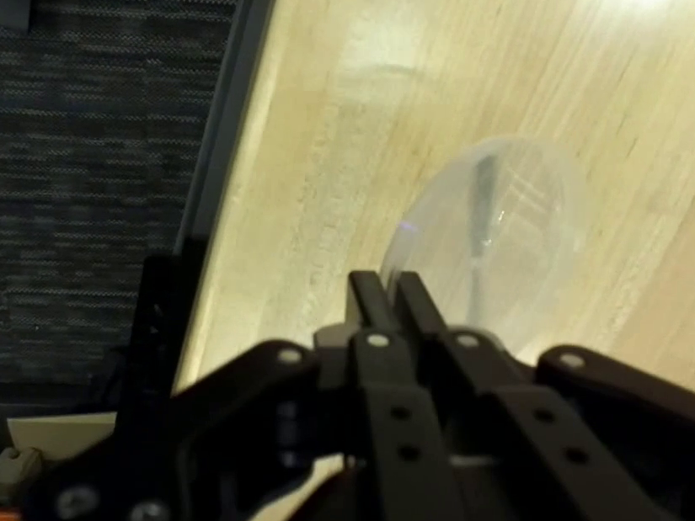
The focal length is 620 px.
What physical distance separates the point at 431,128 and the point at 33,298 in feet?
4.140

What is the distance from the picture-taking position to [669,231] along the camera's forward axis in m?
0.275

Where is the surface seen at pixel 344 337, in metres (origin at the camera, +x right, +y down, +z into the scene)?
(-0.001, 0.017, 0.140)

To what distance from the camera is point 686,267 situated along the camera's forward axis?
28.4cm

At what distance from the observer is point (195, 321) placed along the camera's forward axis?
10.37 inches

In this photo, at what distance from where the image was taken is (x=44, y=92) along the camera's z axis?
1.094 meters

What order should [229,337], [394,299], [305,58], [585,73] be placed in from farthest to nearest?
1. [229,337]
2. [585,73]
3. [305,58]
4. [394,299]

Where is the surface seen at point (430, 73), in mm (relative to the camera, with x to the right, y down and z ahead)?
(30, -69, 229)

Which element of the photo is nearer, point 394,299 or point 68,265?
point 394,299

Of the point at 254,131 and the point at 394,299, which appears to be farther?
the point at 254,131

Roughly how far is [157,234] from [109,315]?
0.228m

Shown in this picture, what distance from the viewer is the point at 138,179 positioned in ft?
3.928

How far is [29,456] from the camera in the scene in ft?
4.053

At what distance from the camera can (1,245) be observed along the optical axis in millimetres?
1210

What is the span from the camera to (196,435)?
0.307 ft

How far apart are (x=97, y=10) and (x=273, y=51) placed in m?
1.005

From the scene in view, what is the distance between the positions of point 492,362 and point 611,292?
182mm

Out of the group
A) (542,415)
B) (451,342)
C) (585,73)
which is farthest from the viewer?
(585,73)

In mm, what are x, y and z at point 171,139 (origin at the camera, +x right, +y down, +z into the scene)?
(-344, -238, 1174)

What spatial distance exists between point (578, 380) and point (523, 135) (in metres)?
0.147

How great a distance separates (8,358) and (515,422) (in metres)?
1.478

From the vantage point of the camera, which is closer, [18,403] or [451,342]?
[451,342]

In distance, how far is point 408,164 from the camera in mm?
243
